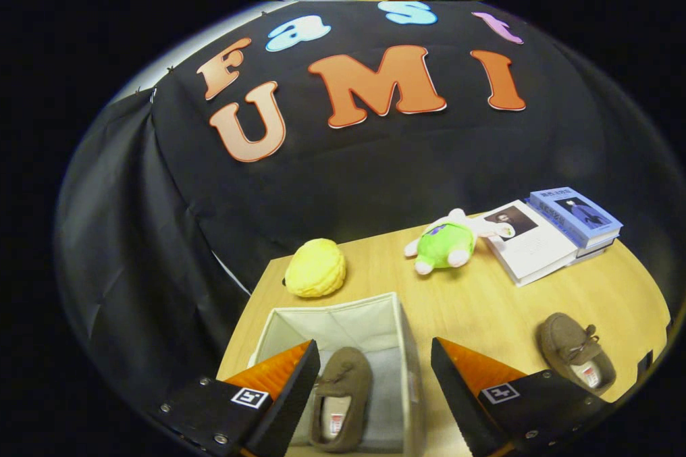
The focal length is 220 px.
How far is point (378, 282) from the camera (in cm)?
52.5
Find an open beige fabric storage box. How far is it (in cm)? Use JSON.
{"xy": [341, 315], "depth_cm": 29.0}
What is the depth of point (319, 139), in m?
0.587
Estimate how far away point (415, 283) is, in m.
0.488
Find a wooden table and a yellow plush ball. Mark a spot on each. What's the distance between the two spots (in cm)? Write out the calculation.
Wooden table: pixel (476, 304), depth ≈ 39.0 cm
Yellow plush ball: pixel (316, 269), depth ≈ 48.8 cm
Difference across the image ≈ 33.9 cm
Depth difference = 48.8 − 39.0 = 9.8 cm
Straight-line distance = √(difference across the image² + depth difference²) = √(33.9² + 9.8²) = 35.3 cm
